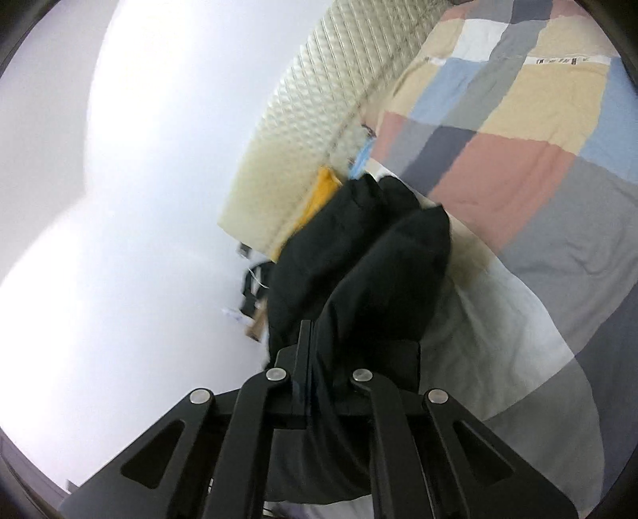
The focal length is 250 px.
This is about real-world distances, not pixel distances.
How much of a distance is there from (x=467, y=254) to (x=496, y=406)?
199 millimetres

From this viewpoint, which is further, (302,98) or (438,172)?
(302,98)

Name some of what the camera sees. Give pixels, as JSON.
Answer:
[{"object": "bed", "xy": [538, 248]}]

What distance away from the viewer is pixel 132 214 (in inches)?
59.79

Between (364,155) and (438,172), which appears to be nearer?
(438,172)

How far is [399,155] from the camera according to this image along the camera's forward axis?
0.615 metres

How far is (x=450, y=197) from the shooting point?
36.3 cm

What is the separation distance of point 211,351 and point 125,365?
60.0cm

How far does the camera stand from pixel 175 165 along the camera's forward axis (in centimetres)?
124.1

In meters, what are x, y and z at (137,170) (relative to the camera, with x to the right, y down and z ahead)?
(-1.230, -0.637, 1.263)

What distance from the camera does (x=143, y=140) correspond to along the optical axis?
1.126 m

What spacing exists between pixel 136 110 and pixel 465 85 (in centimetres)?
168.3

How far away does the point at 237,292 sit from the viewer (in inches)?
70.27

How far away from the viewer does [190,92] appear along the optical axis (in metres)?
0.949

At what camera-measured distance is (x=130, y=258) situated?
1.423 meters

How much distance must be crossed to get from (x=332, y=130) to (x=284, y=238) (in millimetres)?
661

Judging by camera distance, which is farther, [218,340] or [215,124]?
[218,340]

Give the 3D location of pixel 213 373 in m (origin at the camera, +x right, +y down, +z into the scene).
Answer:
(-0.642, 0.692, 1.330)
